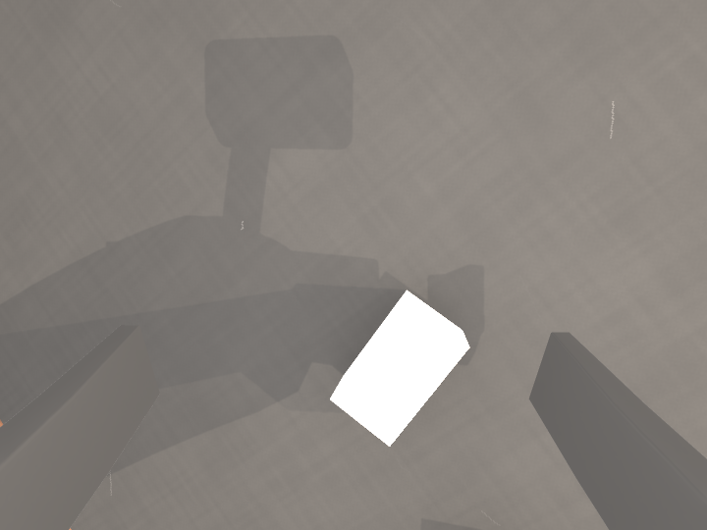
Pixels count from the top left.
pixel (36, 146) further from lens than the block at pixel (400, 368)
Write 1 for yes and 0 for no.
1
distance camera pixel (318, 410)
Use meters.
0.145
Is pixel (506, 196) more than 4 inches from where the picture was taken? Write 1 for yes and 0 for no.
1
